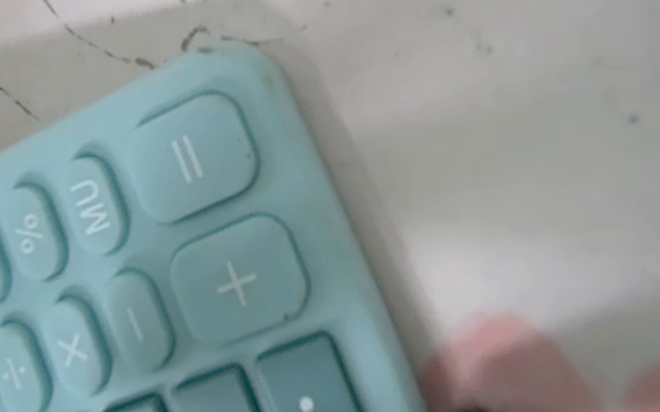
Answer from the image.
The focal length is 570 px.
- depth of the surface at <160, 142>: 0.098 m
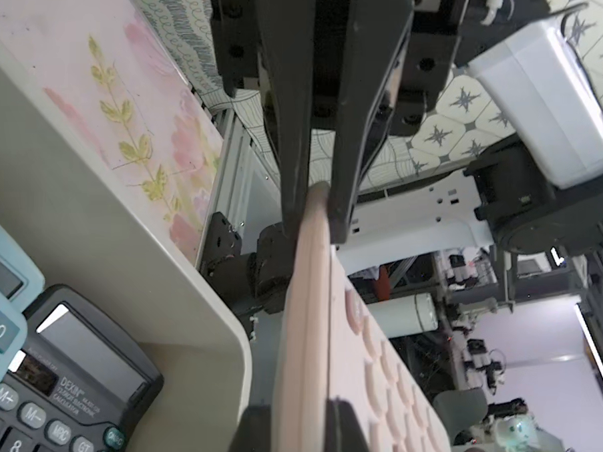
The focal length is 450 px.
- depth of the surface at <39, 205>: 0.255 m
